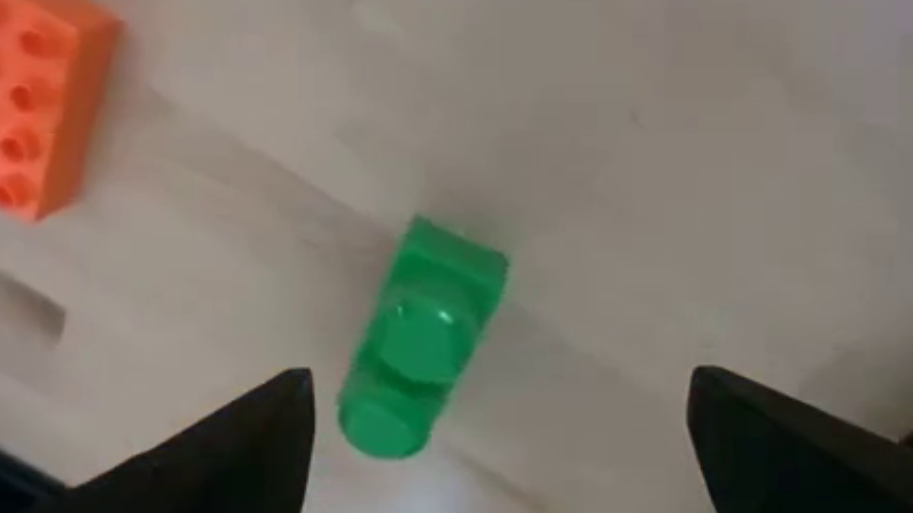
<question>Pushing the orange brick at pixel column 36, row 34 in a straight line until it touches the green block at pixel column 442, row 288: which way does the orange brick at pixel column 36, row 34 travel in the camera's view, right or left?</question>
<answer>right</answer>
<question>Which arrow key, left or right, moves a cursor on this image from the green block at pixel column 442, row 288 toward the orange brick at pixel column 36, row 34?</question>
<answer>left</answer>
